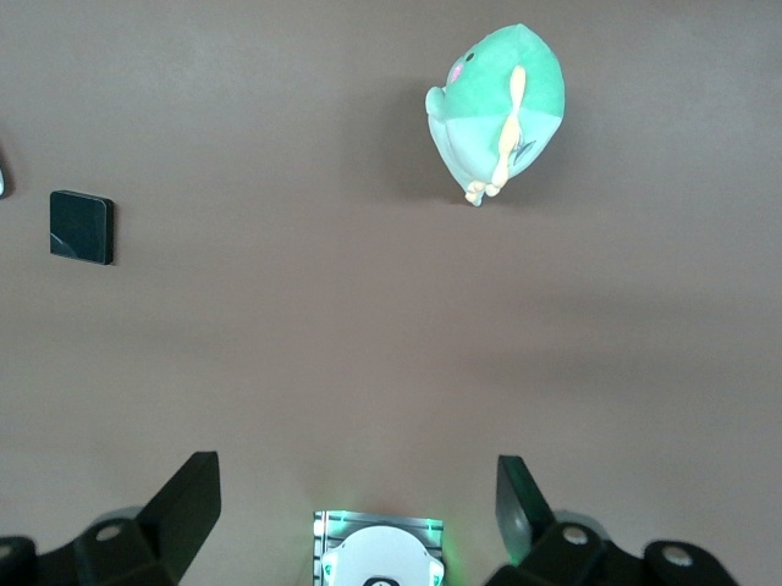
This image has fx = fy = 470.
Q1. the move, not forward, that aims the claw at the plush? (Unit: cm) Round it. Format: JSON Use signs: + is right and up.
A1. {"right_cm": 10, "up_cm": 18}

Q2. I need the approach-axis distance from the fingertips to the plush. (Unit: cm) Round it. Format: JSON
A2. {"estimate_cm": 24}

